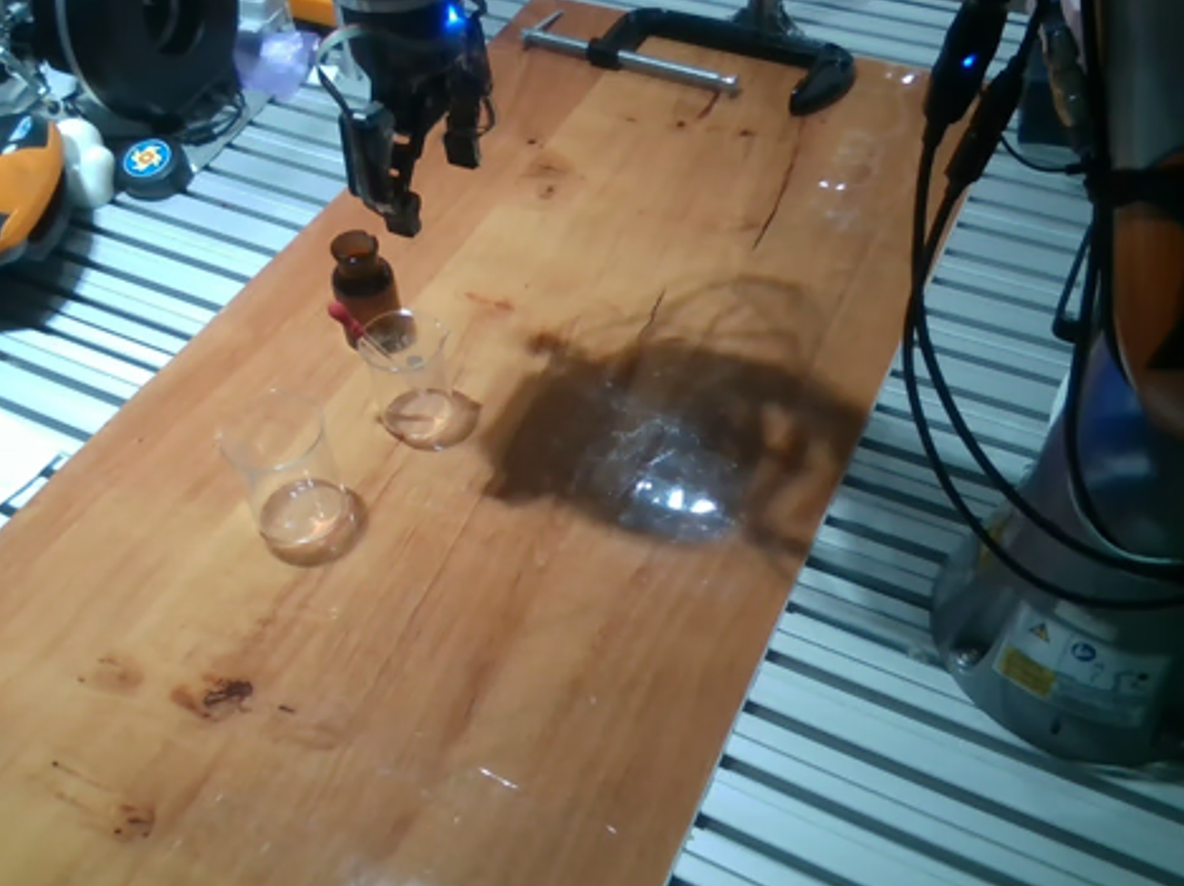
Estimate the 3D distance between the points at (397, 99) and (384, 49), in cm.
3.5
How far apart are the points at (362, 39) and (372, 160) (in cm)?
7.2
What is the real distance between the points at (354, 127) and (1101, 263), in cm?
43.9
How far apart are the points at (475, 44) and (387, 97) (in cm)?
9.5
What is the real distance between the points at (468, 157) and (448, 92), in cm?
8.4
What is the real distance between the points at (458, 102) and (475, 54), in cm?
4.0
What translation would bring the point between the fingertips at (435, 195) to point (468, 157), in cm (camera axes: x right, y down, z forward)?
2.2, -3.1, 1.8
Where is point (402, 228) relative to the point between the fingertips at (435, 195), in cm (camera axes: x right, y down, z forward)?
-1.7, 3.1, -4.0
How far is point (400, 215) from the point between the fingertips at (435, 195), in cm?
5.6
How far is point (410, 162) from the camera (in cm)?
76.1
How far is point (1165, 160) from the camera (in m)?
0.469
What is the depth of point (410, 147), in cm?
75.4
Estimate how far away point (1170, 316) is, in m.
0.485
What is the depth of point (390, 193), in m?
0.753
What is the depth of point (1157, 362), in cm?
49.8
